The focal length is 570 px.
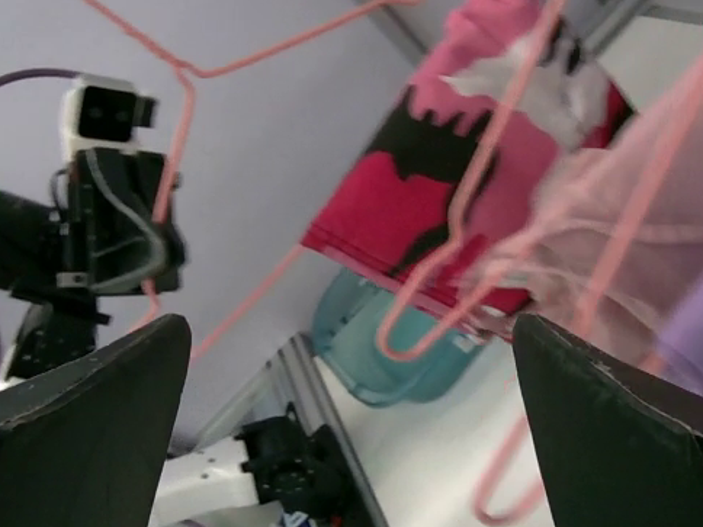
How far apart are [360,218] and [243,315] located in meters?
0.564

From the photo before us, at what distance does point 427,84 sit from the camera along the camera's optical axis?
37.6cm

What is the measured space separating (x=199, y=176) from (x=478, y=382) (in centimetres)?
45.1

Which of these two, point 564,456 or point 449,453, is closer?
point 564,456

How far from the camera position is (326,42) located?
0.737 metres

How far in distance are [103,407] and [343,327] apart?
2.652ft

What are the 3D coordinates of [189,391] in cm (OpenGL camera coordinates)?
(-26.6, -20.9, -94.5)

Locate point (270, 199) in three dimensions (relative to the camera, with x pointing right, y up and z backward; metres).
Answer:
(-0.116, 0.093, -0.825)

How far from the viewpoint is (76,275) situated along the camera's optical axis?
37.9 cm

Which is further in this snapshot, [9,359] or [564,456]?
[9,359]

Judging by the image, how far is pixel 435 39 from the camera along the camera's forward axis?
738 mm

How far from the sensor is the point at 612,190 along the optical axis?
0.991 feet

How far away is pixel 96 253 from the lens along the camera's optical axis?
0.373 metres

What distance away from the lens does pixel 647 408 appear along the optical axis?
8.4 cm

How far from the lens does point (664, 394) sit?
0.295ft

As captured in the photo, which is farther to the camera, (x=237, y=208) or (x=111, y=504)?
(x=237, y=208)

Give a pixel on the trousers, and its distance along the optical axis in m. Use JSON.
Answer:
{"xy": [468, 167], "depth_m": 0.390}

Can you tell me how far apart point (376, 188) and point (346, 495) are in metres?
0.452
